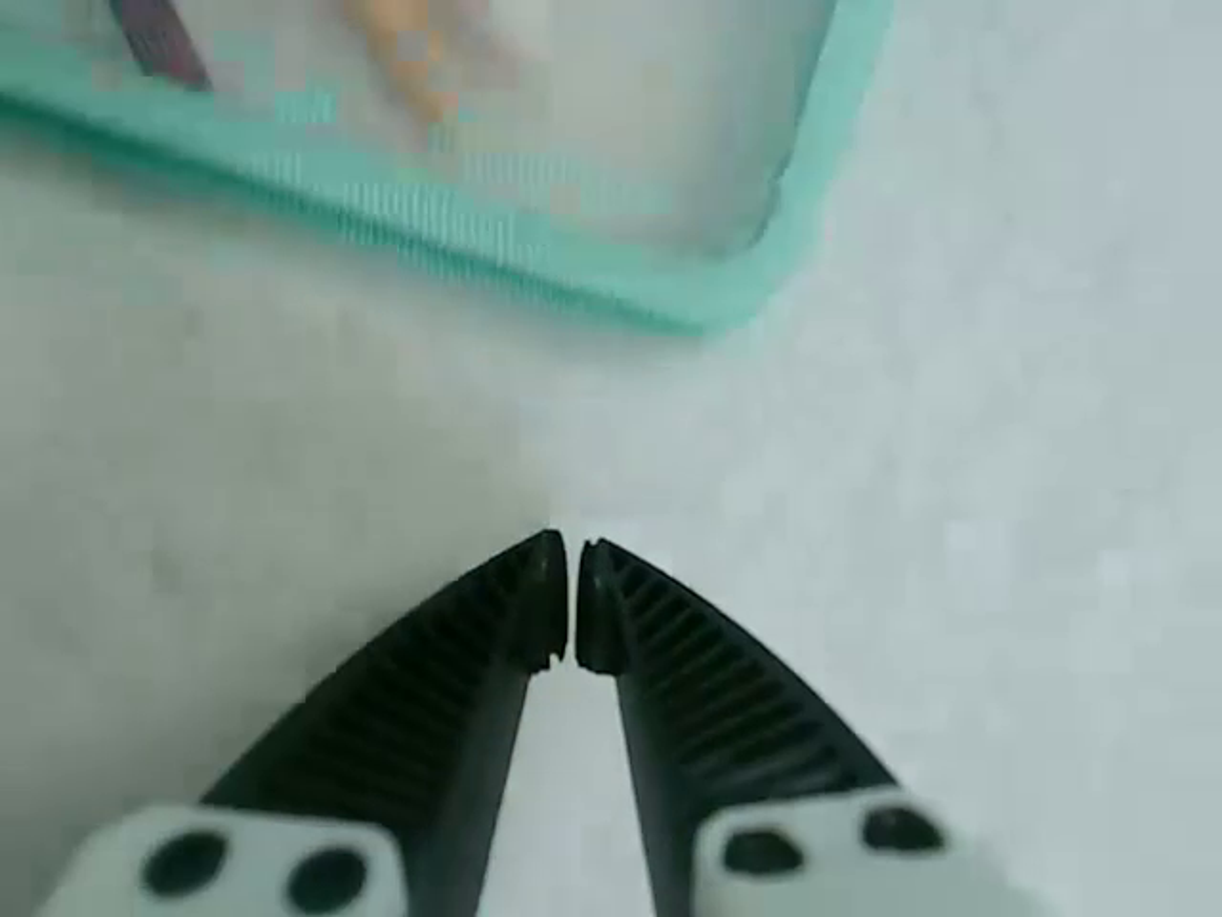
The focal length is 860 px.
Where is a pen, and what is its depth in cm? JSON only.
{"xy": [153, 37], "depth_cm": 15.2}
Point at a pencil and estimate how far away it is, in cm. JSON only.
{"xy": [411, 37], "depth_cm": 16.1}
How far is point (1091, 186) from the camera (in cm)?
17.6
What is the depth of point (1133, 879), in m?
0.16
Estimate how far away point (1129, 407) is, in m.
0.17
